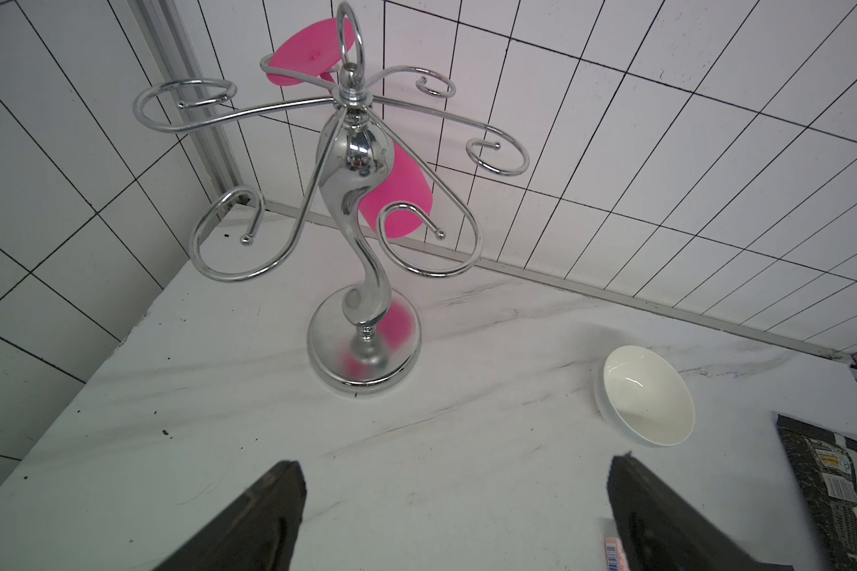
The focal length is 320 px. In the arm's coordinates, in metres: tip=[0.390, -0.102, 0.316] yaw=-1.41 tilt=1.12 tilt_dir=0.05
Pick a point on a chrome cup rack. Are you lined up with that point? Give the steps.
Chrome cup rack: pixel (353, 210)
Spot straight below the gripper: (384, 522)
Gap right in the picture ≈ -0.056 m
Gap up in the picture ≈ 0.185 m
Picture right, in the arm's axes = (cos(yaw), sin(yaw)) = (cos(-1.41), sin(-1.41)) = (0.160, -0.987)
Picture up, in the arm's axes = (-sin(yaw), cos(yaw)) = (0.987, 0.160)
Move = gap right × picture right + gap up × picture up = -0.056 × (0.160, -0.987) + 0.185 × (0.987, 0.160) = (0.174, 0.085) m
Goal = tip + move = (0.390, -0.102) + (0.174, 0.085) = (0.564, -0.017) m
Length of the move = √(0.174² + 0.085²) = 0.194 m
Lined up (within 0.02 m)? 0.194 ≥ 0.02, so no
